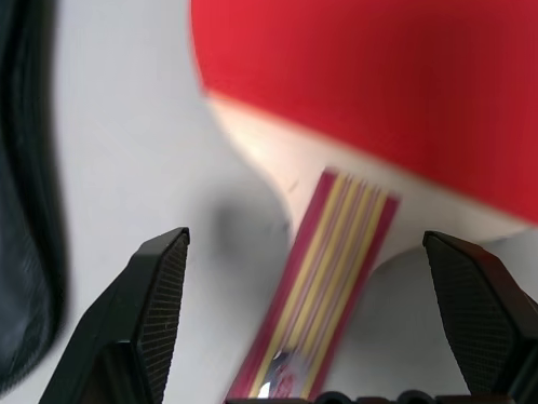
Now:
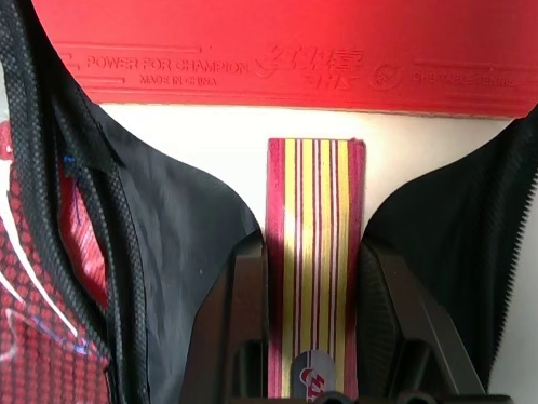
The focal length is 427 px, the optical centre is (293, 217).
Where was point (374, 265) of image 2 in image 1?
on the gripper
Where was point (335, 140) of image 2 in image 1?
moved
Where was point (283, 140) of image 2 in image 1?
moved
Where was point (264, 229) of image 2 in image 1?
moved
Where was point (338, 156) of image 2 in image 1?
moved
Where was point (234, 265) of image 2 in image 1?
on the gripper
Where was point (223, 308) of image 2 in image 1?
on the gripper
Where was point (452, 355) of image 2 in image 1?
on the gripper
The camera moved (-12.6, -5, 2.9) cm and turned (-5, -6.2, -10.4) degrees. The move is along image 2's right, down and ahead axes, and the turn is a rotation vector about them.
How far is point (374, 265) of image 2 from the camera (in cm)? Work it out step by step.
Same point in image 1: it moves with the camera, so can't triangulate
Depth by eye ~ 10.8 cm
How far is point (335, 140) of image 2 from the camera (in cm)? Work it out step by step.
Same point in image 1: it moved, so can't triangulate
Depth by eye ~ 11.6 cm
